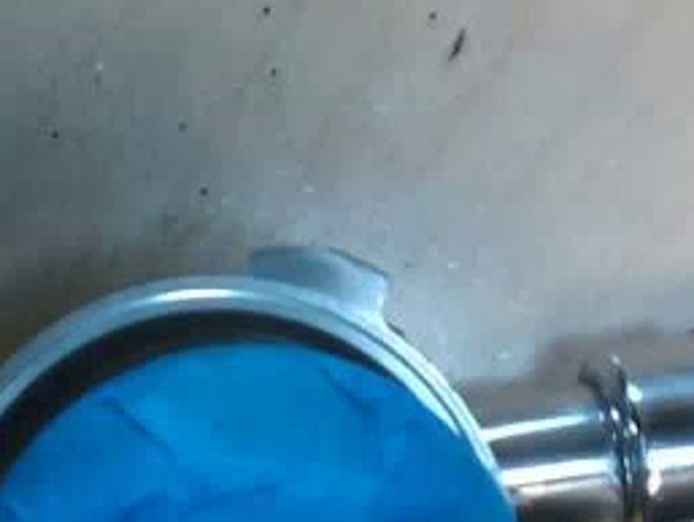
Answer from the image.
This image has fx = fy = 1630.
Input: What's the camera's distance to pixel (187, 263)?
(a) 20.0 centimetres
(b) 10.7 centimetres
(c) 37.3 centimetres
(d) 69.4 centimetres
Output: a
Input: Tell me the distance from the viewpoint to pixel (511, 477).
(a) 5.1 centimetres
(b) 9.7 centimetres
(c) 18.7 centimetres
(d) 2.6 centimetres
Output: c
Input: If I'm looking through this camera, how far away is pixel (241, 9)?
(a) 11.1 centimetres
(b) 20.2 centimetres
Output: b
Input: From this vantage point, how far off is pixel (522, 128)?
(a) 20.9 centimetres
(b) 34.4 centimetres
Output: a
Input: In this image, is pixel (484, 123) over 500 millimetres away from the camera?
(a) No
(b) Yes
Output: a
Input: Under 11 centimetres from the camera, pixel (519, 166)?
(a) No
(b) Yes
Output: a
